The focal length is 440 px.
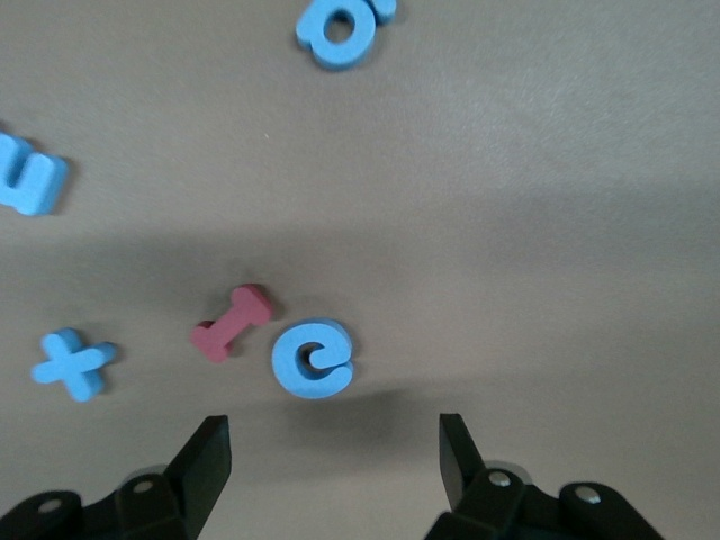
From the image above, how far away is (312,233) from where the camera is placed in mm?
169

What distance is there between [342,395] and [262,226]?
7.7 cm

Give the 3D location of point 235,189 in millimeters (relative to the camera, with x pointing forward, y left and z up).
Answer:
(166, 49, 31)

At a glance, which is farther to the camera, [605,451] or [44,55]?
[605,451]

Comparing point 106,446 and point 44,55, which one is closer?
point 44,55

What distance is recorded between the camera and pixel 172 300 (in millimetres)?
174

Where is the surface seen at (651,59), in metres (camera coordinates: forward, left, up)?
(0.159, -0.106, 0.078)

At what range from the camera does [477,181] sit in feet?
0.545

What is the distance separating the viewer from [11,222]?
16.8 centimetres

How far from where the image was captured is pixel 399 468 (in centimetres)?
18.8

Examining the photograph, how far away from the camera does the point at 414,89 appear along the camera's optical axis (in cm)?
16.0

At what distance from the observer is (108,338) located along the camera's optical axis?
0.177 metres

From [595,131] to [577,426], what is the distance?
121 mm

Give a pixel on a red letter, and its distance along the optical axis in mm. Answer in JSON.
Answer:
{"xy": [232, 322], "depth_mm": 167}

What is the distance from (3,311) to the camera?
175 mm

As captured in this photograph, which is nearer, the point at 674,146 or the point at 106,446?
the point at 674,146

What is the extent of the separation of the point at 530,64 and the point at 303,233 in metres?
0.105

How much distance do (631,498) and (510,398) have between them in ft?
0.246
